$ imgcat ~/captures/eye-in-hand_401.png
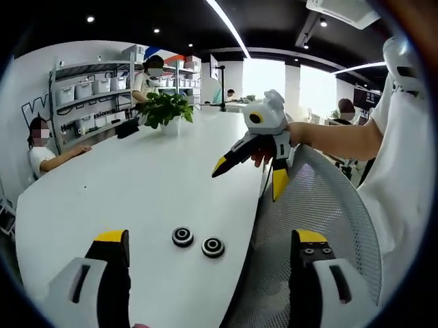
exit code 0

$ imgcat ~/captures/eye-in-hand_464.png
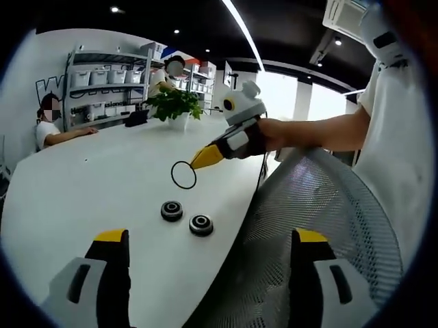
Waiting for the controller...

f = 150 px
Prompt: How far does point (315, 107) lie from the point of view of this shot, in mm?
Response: 4299 mm

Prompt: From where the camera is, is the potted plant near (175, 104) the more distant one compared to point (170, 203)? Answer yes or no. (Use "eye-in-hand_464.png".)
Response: yes

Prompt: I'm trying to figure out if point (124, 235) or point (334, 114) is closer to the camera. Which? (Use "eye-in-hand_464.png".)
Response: point (124, 235)

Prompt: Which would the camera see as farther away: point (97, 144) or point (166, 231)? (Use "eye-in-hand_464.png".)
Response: point (97, 144)

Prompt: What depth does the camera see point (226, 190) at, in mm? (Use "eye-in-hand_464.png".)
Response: 374 mm

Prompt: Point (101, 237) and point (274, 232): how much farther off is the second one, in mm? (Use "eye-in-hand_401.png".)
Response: 188 mm

